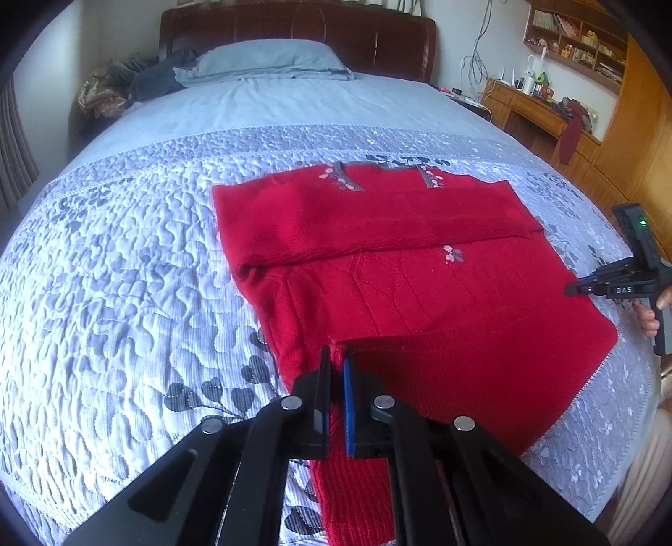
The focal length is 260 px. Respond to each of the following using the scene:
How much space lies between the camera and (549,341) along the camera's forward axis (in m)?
0.20

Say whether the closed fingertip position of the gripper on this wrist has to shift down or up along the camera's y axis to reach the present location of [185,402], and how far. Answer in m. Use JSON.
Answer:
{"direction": "down", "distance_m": 0.042}

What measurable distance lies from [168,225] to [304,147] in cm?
29.3

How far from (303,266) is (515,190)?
492 millimetres

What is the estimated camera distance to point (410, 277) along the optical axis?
23.4 centimetres

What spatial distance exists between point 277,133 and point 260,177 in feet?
0.67

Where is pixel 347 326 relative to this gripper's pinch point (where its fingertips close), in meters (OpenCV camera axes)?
(0.009, -0.005, 0.061)

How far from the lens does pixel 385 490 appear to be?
0.10m

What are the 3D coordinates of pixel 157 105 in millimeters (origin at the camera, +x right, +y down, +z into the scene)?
(-668, -679, 613)

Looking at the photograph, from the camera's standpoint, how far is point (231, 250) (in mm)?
221

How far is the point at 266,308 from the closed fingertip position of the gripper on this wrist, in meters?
0.08

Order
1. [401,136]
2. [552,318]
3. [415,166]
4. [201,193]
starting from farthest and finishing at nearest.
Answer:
1. [401,136]
2. [415,166]
3. [201,193]
4. [552,318]

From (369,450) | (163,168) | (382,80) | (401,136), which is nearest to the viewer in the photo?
(369,450)

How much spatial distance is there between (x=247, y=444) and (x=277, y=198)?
10.37 inches

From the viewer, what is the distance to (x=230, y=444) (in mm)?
62

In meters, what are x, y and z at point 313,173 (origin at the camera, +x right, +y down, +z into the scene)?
(-0.032, -0.166, 0.355)

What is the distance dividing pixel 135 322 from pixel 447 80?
2.38m

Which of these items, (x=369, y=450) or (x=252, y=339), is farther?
(x=252, y=339)

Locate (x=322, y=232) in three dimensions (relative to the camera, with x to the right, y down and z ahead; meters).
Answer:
(-0.013, -0.054, 0.253)

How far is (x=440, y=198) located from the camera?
34.7 cm

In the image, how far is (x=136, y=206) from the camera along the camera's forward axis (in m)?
0.26

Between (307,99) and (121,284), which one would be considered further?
(307,99)

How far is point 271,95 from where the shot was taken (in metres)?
0.67

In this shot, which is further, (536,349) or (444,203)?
(444,203)

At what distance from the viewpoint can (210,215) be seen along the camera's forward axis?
26.9 centimetres

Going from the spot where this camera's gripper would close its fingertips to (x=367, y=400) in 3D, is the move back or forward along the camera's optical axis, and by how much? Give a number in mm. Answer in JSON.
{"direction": "back", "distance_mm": 52}

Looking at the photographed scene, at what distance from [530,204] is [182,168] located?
64.7cm
